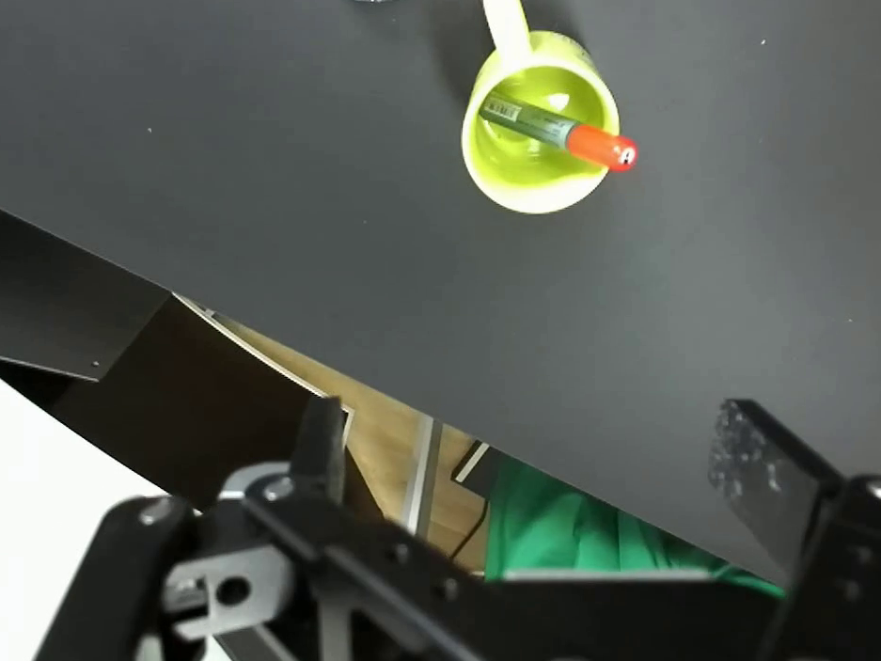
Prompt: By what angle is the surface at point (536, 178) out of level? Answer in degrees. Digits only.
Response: 90

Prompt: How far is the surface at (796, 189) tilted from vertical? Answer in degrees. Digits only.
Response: 90

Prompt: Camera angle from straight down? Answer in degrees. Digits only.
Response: 33

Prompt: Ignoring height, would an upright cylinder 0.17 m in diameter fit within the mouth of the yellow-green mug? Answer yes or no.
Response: no

